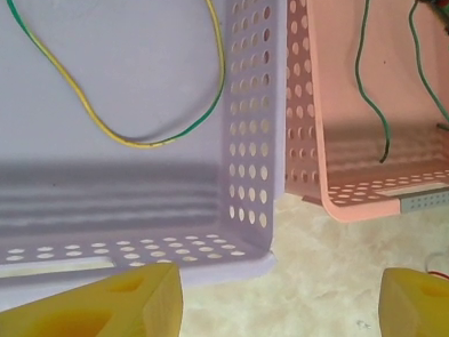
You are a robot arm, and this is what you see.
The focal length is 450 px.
1. Report the distance the pink basket at column 437, row 166 lies ahead of the fingertips along the gripper's heading.
[A] 45.4cm
[B] 30.7cm
[B]
2. Advance the TCP 20cm along its approach direction: would it remain short of the lilac basket at column 38, row 208?
[A] Yes
[B] No
[B]
3. right of the claw: the lilac basket at column 38, row 208?
[A] No
[B] Yes
[A]
4. Left or right: which way must the jaws travel to line up with the pink basket at column 437, row 166?
[A] right
[B] left
[A]
